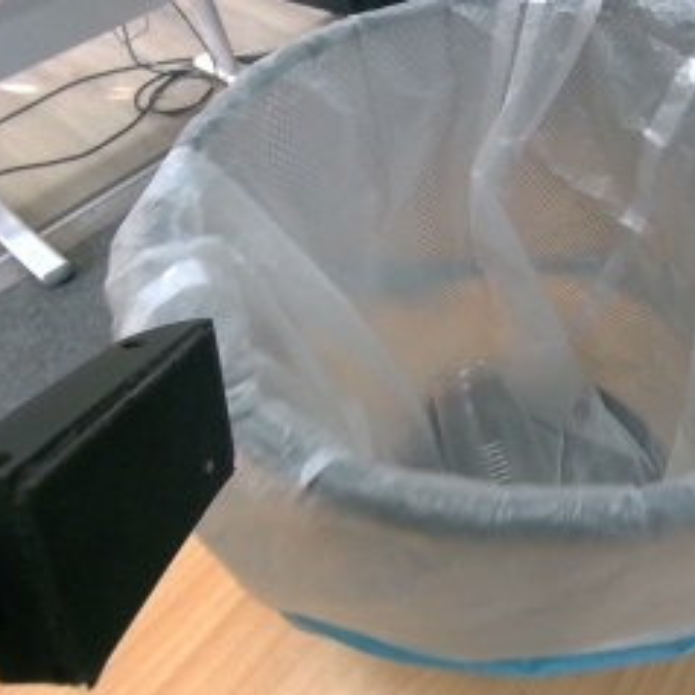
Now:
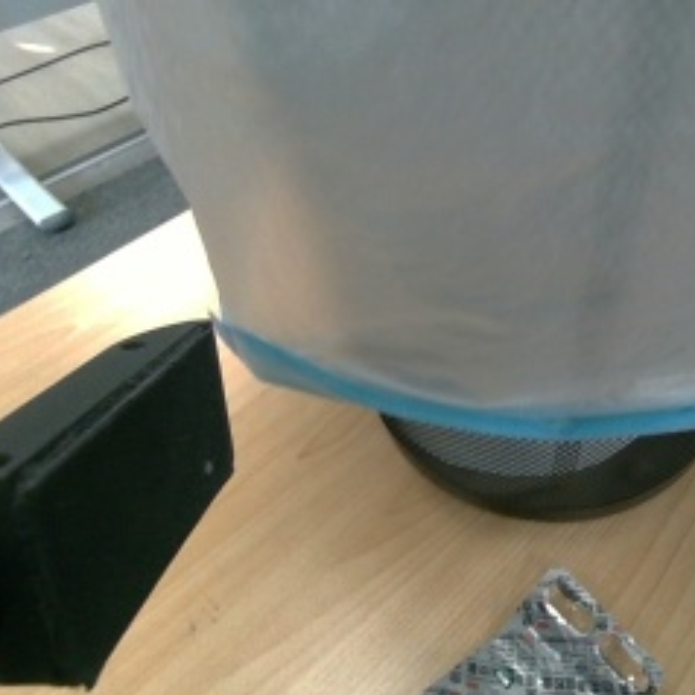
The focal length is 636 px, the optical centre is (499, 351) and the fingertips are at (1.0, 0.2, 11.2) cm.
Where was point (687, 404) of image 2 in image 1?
[621, 649]
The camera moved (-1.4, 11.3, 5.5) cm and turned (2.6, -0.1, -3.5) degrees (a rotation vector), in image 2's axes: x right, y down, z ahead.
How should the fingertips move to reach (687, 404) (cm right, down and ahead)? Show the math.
Same point in image 1: (621, 649)
Lens distortion: small
With the camera's turn undone = (621, 649) rotated by (-2.6, 0.1, 3.5) degrees = (605, 692)
Shift in y = 692 - 404 = 288 px
Pixels from centre = 692 - 351 = 341 px
Depth = (focal length * move down - pixels from centre * move ahead) / shift = (636 * 11.3 - 341 * 5.5) / 288 = (7186.8 - 1875.5) / 288 = 5311.3 / 288 = 18.4 cm
Right of the camera = (x - centre x) * depth / focal length = (687 - 499) * 18.4 / 636 = 5.4 cm
Down from the camera = (y - centre y) * depth / focal length = (404 - 351) * 18.4 / 636 = 1.5 cm
From the fingertips = (right, down, depth) - fingertips = (5.4, 1.5, 18.4) - (1.0, 0.2, 11.2) = (4.4, 1.3, 7.2) cm
Is that point where the fingertips would close? no
